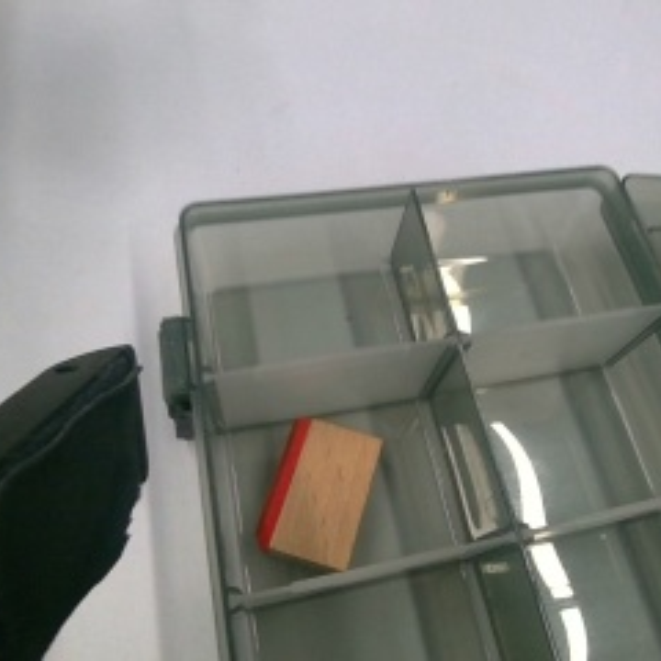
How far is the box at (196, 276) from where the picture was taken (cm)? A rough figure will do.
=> The box at (196, 276) has a depth from the camera of 15 cm.
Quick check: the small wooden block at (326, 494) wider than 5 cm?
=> no
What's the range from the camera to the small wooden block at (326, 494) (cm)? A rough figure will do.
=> The small wooden block at (326, 494) lies at roughly 15 cm from the camera.
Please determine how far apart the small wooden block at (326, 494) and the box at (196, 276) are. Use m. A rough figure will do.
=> Taking depth into account, the small wooden block at (326, 494) and the box at (196, 276) are 0.06 m apart.
